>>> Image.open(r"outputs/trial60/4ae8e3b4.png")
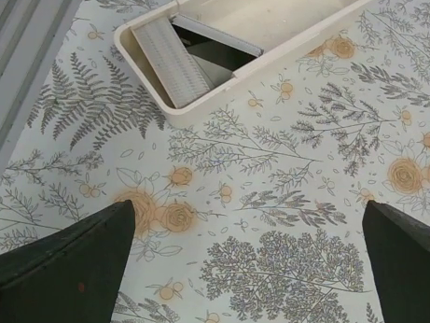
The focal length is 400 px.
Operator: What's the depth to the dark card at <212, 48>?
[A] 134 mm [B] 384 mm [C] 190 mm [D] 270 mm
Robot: B
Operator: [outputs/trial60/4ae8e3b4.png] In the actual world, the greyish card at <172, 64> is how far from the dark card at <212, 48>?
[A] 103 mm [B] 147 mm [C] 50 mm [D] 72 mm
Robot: C
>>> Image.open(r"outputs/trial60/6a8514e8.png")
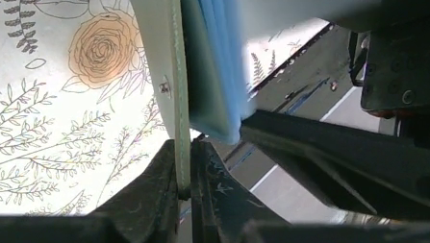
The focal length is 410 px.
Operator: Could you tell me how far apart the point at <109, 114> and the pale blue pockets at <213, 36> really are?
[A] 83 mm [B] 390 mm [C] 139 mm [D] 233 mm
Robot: C
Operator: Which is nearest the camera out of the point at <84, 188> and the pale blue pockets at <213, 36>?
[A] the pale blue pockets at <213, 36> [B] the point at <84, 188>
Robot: A
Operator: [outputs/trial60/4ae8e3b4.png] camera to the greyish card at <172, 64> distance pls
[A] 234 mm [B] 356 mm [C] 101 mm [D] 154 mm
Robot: B
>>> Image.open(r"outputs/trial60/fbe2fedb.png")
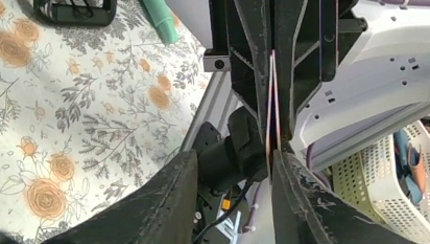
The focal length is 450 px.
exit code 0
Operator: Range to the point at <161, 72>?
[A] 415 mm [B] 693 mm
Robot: B
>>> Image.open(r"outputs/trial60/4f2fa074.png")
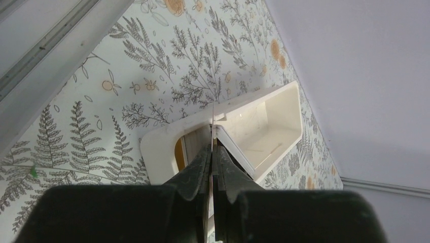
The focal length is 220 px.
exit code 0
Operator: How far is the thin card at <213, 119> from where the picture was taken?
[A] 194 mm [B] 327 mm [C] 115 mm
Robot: A
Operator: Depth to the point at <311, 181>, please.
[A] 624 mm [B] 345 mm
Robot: A
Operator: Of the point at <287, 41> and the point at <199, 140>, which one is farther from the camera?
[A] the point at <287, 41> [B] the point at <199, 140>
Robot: A
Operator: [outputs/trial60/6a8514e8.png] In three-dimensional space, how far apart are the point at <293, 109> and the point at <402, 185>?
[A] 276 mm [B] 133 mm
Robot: A
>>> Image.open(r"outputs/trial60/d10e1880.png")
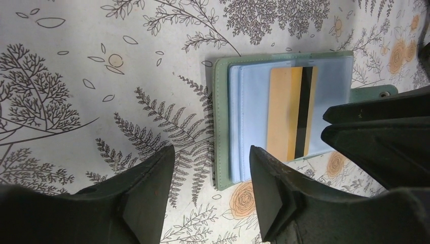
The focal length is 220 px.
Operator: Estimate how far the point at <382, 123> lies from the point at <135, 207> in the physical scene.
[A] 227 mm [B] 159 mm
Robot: B
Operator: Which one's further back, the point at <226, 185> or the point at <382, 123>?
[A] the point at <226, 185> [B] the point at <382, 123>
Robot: A
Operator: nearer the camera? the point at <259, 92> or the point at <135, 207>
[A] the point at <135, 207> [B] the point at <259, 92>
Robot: A
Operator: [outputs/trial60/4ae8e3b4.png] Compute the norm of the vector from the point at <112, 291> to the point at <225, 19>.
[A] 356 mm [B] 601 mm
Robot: A
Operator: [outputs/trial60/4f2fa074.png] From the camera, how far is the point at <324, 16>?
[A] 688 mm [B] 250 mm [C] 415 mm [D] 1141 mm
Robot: C
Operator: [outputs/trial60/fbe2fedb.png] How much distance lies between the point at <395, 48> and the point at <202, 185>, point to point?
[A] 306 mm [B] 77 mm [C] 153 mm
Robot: A
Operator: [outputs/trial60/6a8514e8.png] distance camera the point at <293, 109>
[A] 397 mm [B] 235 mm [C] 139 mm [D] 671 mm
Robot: A
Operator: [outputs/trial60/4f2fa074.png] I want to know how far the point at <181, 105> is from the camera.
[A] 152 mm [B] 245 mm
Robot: B
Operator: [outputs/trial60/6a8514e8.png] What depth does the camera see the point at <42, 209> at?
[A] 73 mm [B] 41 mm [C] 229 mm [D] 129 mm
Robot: C
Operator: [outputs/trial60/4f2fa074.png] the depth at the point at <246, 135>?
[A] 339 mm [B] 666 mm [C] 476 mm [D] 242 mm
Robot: A
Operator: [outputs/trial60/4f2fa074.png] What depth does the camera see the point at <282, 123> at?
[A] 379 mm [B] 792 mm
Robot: A
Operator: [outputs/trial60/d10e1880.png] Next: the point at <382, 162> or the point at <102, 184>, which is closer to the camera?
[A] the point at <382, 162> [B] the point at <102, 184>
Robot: B
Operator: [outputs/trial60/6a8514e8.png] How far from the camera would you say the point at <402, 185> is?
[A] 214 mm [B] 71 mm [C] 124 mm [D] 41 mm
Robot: C
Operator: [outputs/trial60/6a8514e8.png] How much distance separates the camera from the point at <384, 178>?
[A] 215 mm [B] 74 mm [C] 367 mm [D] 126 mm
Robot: D
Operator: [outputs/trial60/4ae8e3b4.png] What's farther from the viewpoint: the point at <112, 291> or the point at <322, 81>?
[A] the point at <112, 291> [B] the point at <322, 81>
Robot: B
